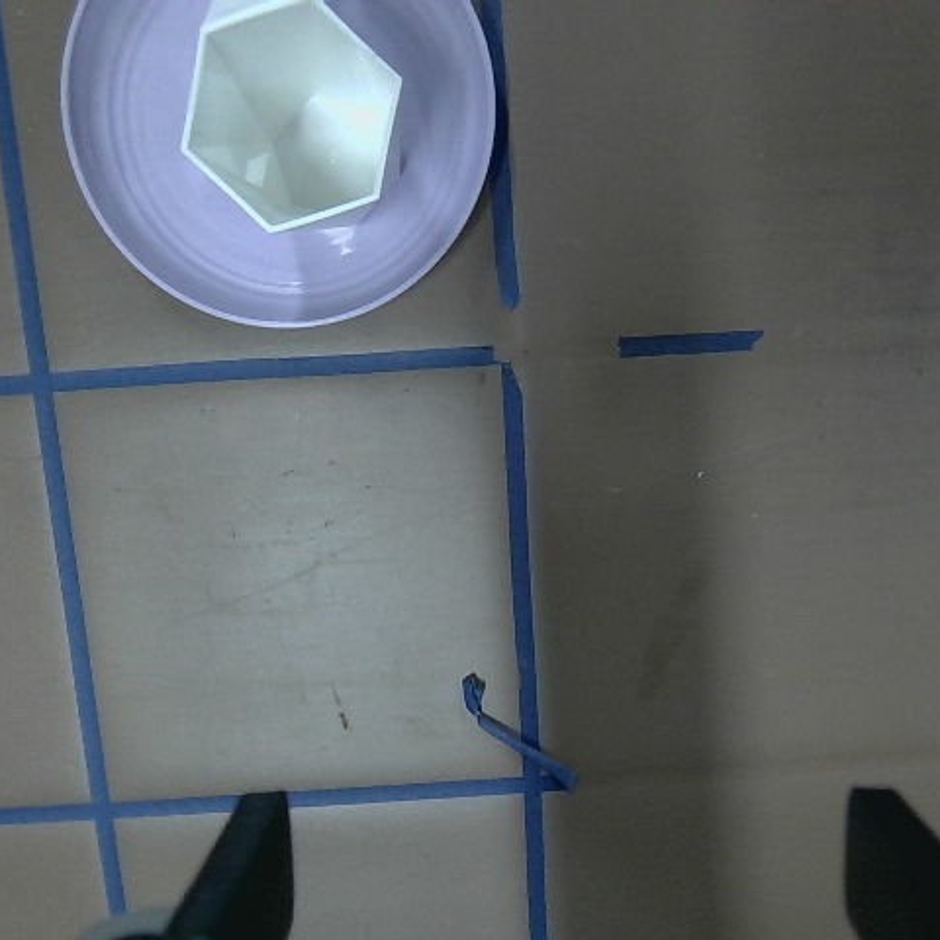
How far is the plate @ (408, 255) from my fingertips?
About 332mm
Do you know how far the fingertips are from the cup?
About 376mm
